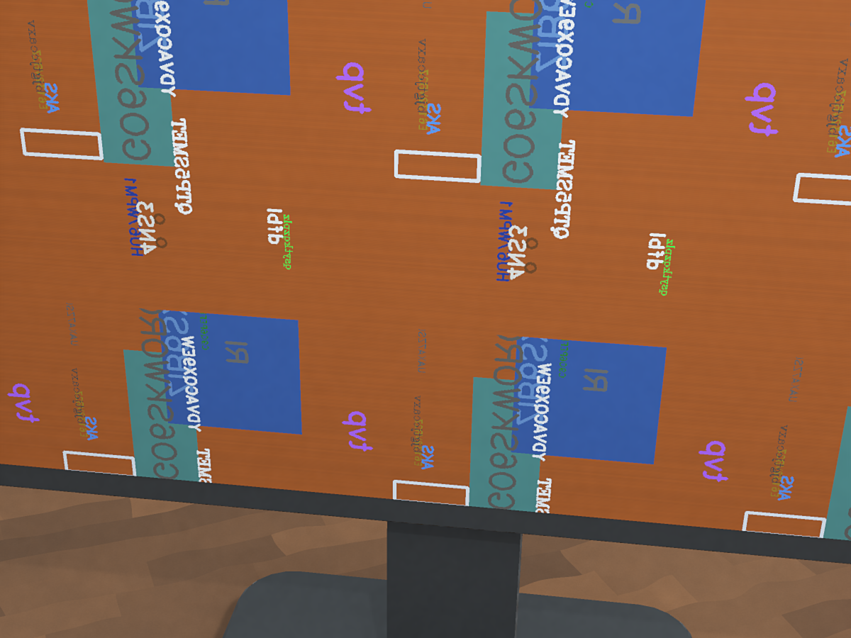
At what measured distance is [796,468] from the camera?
0.467 metres

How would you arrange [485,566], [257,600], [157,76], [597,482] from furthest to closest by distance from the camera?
[257,600] → [485,566] → [597,482] → [157,76]

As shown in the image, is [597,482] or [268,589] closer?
[597,482]

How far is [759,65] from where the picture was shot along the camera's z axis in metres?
0.404

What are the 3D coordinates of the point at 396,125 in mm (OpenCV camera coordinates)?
(-10, -66, 429)

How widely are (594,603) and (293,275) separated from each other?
0.253m

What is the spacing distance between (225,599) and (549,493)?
0.708ft

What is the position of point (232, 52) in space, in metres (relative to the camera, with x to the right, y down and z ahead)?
(-0.066, -0.091, 0.426)

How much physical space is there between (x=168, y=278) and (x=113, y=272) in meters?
0.021

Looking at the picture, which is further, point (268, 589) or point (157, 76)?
point (268, 589)

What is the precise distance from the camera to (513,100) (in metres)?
0.420

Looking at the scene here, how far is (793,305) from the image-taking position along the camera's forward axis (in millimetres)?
439

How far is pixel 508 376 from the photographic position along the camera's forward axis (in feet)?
1.529

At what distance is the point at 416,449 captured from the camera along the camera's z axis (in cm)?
48.6

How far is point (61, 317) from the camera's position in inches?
18.95

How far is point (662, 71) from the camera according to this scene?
0.409 m

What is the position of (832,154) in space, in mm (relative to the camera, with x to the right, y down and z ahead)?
(135, -54, 413)

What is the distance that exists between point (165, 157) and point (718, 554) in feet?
1.239

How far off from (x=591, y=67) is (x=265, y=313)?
15.1 cm

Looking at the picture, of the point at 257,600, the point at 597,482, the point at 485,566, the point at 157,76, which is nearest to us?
the point at 157,76

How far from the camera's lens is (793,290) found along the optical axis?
17.16 inches

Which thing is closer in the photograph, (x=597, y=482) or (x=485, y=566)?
(x=597, y=482)

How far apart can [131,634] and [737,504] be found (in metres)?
0.299
